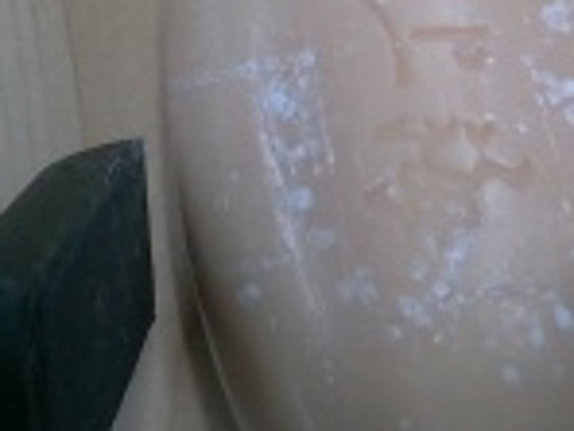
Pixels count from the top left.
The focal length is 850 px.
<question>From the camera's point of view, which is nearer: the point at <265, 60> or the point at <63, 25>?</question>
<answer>In this photo, of the point at <265, 60> and the point at <63, 25>, the one closer to the camera is the point at <265, 60>.</answer>
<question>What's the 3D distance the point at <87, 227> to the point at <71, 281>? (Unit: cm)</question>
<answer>The straight-line distance between the point at <87, 227> and the point at <71, 281> is 0.6 cm.</answer>
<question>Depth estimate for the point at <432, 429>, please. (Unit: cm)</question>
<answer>Relative to the camera, the point at <432, 429> sits at a depth of 7.5 cm.</answer>
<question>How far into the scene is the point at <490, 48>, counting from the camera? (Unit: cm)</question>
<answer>Along the camera's viewing axis, the point at <490, 48> is 7.7 cm out.</answer>
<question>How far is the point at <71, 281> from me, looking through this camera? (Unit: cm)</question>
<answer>Measured from the camera, the point at <71, 281> is 7.2 cm away.</answer>
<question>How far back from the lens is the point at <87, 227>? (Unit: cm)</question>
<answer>The photo places the point at <87, 227> at a depth of 7.6 cm.</answer>
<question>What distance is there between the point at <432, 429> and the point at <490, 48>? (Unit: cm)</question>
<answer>Between the point at <432, 429> and the point at <490, 48>, the distance is 3.5 cm.</answer>
